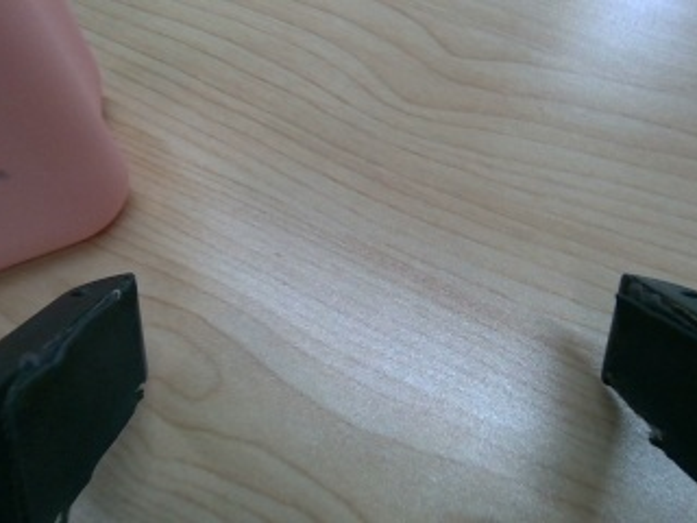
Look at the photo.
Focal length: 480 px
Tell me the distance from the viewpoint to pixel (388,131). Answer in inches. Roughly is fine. approximately 5 in
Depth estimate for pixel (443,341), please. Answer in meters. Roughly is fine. approximately 0.11 m
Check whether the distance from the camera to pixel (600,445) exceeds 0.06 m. yes
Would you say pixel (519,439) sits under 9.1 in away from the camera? yes
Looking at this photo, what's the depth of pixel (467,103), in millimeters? approximately 138 mm
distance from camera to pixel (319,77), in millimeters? approximately 143 mm
